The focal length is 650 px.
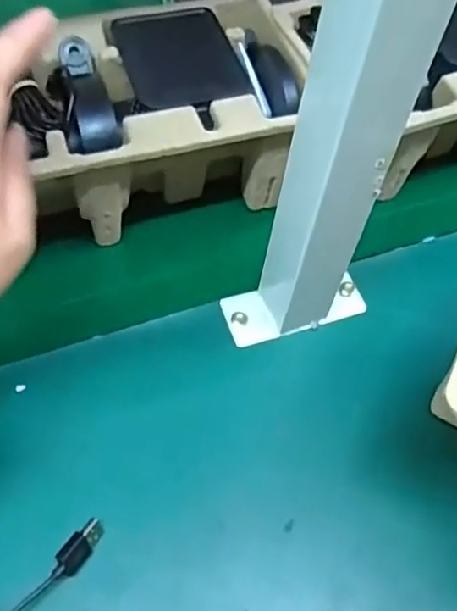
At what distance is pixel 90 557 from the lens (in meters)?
0.380

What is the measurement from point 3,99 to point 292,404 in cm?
26.3

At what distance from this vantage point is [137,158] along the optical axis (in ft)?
1.322

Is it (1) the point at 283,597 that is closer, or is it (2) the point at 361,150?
(2) the point at 361,150

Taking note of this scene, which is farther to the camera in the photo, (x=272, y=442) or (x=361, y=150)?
(x=272, y=442)

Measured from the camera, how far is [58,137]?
0.404 m

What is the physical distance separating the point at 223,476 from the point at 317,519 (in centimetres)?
6.1

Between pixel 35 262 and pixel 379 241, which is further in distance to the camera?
pixel 379 241

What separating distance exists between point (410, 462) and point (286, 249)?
152 millimetres

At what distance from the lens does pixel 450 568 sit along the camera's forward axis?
1.280 feet

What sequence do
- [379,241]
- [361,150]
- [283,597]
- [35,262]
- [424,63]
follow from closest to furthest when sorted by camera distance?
[424,63] < [361,150] < [283,597] < [35,262] < [379,241]

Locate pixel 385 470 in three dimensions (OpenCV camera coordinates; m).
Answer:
(0.096, 0.101, 0.412)

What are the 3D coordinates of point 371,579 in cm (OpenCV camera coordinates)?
(8.1, 15.5, 38.4)

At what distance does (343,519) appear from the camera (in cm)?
39.8

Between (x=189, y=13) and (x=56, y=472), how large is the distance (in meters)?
0.343

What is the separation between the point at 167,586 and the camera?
0.375 m

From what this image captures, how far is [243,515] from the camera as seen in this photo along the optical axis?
396mm

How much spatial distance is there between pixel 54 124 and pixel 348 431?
0.273 m

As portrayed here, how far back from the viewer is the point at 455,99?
0.453 metres

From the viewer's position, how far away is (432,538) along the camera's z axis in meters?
0.395

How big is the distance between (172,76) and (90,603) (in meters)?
0.331

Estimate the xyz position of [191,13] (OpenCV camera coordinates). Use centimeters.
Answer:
(-2.8, -22.3, 48.7)

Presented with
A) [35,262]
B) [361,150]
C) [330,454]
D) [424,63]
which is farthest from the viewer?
[35,262]
